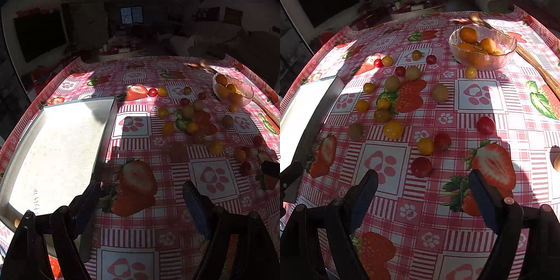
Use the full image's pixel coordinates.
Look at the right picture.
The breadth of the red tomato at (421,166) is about 2.4cm.
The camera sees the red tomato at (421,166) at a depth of 14.8cm.
